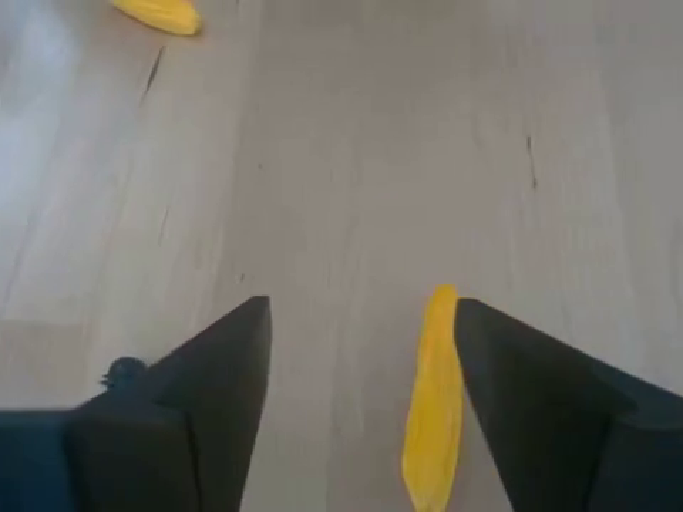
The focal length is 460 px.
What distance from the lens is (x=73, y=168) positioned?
20.0cm

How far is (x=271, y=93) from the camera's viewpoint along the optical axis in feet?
0.64

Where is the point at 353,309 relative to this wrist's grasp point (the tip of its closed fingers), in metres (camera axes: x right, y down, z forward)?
(-0.001, 0.001, 0.047)

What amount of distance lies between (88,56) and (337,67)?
0.13m

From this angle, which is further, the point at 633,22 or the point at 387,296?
the point at 633,22

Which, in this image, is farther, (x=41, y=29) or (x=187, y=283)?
(x=41, y=29)

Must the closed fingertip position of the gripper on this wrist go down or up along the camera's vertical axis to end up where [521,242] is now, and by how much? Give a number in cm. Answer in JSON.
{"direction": "up", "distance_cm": 2.2}

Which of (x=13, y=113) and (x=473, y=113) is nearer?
(x=473, y=113)

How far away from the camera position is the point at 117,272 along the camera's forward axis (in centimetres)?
17.7

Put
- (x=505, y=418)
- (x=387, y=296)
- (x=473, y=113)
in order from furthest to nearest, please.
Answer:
(x=473, y=113) > (x=387, y=296) > (x=505, y=418)

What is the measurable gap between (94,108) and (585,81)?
0.695 ft

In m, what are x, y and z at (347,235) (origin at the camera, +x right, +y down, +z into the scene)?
(0.002, -0.008, 0.167)

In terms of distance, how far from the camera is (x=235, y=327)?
0.291 ft

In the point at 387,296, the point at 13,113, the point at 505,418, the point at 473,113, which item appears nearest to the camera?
the point at 505,418

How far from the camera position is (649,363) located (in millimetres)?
138

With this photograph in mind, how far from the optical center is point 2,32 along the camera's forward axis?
0.24m

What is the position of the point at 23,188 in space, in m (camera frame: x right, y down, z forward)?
(-0.146, -0.031, 0.201)

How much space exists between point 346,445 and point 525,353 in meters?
0.08

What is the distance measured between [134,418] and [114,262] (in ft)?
0.47

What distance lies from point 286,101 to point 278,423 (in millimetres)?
128

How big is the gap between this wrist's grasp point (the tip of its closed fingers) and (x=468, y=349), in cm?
2.5

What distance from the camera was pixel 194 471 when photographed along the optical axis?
0.211 feet

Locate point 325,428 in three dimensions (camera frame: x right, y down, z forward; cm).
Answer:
(-0.5, 5.5, 14.5)

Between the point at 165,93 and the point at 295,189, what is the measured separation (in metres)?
0.09

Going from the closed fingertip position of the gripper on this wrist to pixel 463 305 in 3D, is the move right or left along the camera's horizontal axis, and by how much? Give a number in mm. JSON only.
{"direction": "right", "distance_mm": 24}

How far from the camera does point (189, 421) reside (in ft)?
0.20

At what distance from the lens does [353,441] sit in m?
0.14
